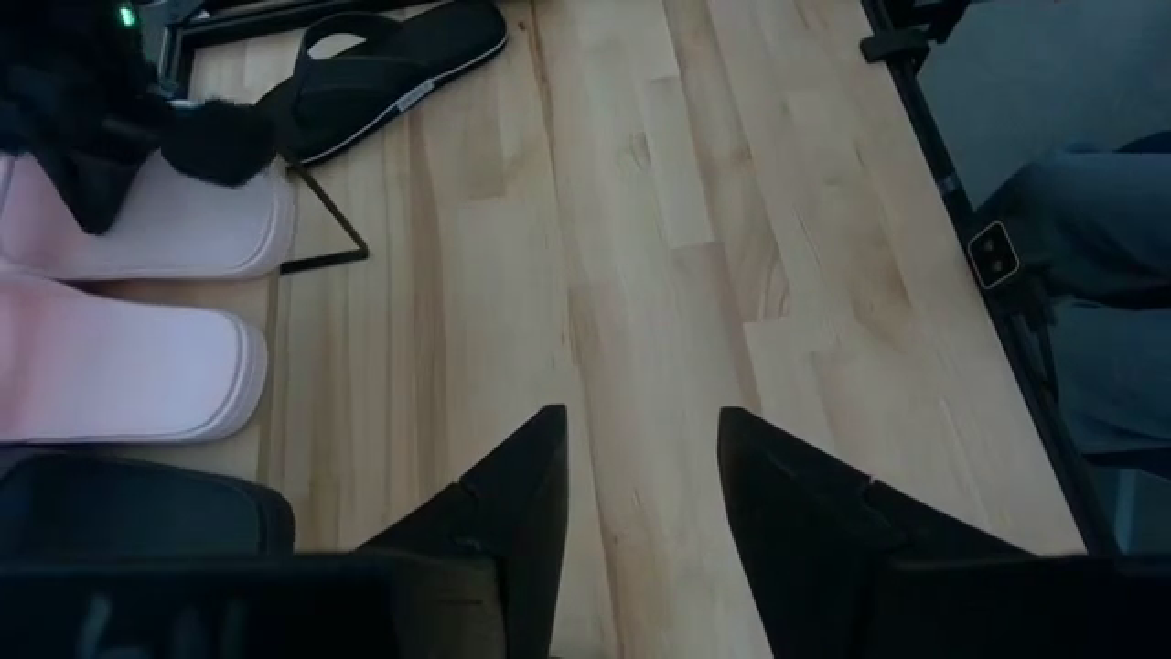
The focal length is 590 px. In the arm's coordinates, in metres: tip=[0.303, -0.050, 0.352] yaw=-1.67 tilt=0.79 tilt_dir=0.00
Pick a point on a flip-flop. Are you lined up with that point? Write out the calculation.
Flip-flop: at (123, 372)
Where the gripper would land if lowered straight down: (652, 569)
Error right in the picture ≈ -0.324 m
Error up in the picture ≈ 0.105 m
Picture right, in the arm's axes = (cos(yaw), sin(yaw)) = (cos(-1.67), sin(-1.67)) = (-0.099, -0.995)
Picture up, in the arm's axes = (-sin(yaw), cos(yaw)) = (0.995, -0.099)
Move = error right × picture right + error up × picture up = -0.324 × (-0.099, -0.995) + 0.105 × (0.995, -0.099) = (0.137, 0.312) m
Goal = tip + move = (0.303, -0.050) + (0.137, 0.312) = (0.440, 0.262) m
Distance to move = √(0.137² + 0.312²) = 0.341 m
Lined up (within 0.02 m)? 0.341 ≥ 0.02, so no
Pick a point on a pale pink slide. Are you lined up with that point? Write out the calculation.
Pale pink slide: at (196, 229)
Where the gripper would land if lowered straight down: (652, 569)
Error right in the picture ≈ -0.296 m
Error up in the picture ≈ 0.203 m
Picture right, in the arm's axes = (cos(yaw), sin(yaw)) = (cos(-1.67), sin(-1.67)) = (-0.099, -0.995)
Picture up, in the arm's axes = (-sin(yaw), cos(yaw)) = (0.995, -0.099)
Move = error right × picture right + error up × picture up = -0.296 × (-0.099, -0.995) + 0.203 × (0.995, -0.099) = (0.231, 0.274) m
Goal = tip + move = (0.303, -0.050) + (0.231, 0.274) = (0.534, 0.224) m
Distance to move = √(0.231² + 0.274²) = 0.358 m
Lined up (within 0.02 m)? 0.358 ≥ 0.02, so no
